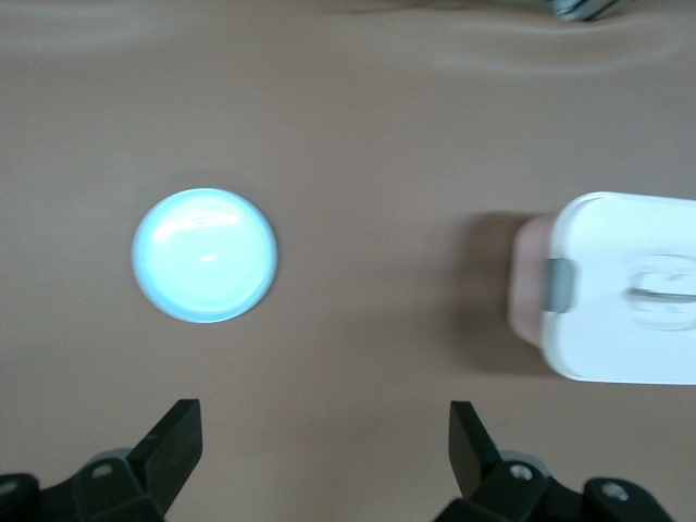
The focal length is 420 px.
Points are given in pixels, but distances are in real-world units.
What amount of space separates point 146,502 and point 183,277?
0.539 meters

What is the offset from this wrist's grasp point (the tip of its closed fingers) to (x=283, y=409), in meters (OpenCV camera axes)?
(-0.090, 0.150, 0.457)

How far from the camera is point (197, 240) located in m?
0.588

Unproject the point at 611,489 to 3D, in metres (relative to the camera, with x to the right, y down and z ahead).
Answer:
(0.059, 0.051, 0.095)

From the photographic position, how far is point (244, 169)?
596mm

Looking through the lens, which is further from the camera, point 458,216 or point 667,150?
point 667,150

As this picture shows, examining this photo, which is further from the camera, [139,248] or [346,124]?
[346,124]

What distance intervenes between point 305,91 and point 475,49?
0.269m

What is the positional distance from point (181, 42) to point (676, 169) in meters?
0.797

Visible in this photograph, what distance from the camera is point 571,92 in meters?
0.658

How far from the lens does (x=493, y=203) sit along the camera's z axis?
651 mm

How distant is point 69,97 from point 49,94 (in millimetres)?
24

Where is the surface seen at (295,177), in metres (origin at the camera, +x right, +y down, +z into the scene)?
(-0.081, -0.127, 0.607)

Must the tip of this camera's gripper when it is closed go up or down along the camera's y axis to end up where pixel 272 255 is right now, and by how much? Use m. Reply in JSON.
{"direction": "up", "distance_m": 0.077}

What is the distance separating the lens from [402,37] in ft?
2.027

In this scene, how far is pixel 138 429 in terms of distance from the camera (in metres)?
0.595

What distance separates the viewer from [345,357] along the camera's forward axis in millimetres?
630

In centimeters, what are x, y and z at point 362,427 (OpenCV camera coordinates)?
(1.7, 24.6, 63.9)

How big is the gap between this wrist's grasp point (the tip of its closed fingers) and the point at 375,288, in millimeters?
471

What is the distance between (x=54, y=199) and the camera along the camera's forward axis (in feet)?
1.851

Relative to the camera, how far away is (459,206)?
2.112 ft

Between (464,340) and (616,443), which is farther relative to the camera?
(616,443)

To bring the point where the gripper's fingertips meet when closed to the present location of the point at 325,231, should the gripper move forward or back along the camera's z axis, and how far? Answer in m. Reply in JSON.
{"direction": "forward", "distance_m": 0.453}

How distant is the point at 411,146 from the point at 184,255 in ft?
1.195

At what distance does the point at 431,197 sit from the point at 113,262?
1.521ft
